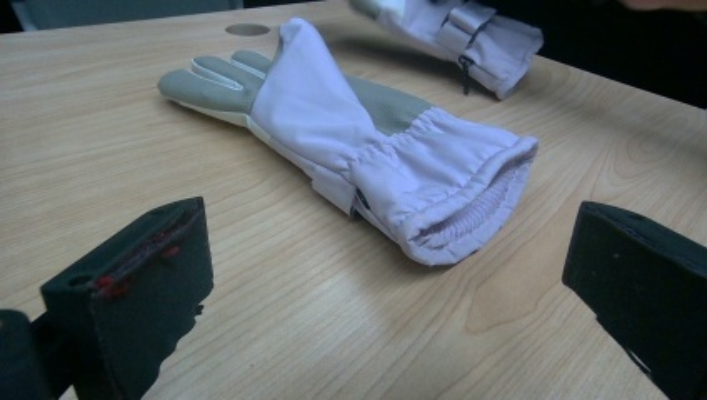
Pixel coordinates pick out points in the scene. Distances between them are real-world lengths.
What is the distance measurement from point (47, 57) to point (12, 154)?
16.4 centimetres

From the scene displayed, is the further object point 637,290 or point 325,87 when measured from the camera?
point 325,87

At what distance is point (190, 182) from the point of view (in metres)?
0.198

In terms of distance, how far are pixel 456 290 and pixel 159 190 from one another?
15.7 centimetres

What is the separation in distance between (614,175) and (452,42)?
0.174 m

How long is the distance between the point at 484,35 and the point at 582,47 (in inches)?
7.63

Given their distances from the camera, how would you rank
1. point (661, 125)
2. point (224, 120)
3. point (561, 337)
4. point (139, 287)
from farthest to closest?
1. point (661, 125)
2. point (224, 120)
3. point (561, 337)
4. point (139, 287)

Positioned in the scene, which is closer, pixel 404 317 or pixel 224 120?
pixel 404 317

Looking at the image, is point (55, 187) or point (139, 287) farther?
point (55, 187)

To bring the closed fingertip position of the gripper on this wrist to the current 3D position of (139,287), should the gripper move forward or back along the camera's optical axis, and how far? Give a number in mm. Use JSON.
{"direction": "back", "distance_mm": 52}

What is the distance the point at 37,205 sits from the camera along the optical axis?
0.574ft

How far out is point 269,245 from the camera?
16.8 centimetres

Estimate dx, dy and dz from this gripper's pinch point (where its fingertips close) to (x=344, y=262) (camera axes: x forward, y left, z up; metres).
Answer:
(0.050, 0.014, -0.021)

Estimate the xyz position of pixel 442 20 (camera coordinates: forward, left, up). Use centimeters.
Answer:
(32.8, -8.1, 16.4)

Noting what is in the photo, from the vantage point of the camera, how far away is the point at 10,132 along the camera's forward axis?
0.724 feet

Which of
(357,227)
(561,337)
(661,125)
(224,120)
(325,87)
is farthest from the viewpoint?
(661,125)

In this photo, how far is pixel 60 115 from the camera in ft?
0.791

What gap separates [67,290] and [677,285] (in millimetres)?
98

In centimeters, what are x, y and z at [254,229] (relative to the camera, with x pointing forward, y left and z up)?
(17.5, 4.8, -1.4)

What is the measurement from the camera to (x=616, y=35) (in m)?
0.411

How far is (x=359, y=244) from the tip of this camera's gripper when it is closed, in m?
0.061

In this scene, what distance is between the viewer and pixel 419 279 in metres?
0.159

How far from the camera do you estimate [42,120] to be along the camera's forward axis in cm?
23.4

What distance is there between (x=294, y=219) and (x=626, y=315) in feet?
0.459

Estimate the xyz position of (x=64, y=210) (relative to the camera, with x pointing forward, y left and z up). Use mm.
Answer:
(174, 140, -5)

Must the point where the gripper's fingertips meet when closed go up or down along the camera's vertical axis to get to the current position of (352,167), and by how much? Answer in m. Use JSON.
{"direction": "up", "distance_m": 0.023}

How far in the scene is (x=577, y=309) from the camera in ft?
0.502
